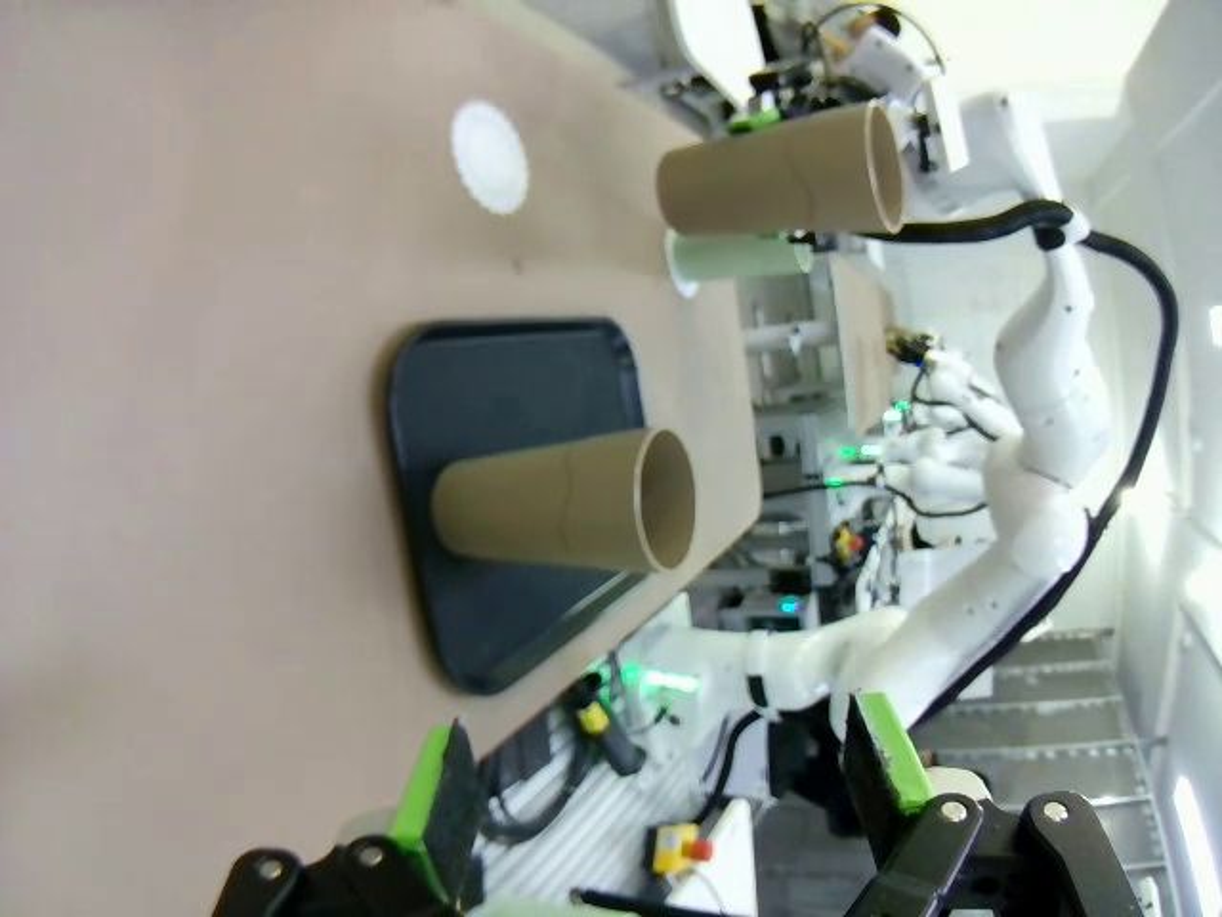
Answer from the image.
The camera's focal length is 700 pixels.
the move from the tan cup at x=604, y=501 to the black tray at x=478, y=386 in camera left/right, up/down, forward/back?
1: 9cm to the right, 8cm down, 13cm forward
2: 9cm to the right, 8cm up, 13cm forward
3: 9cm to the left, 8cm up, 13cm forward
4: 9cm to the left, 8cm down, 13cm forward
3
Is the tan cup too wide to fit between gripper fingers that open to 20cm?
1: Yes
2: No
2
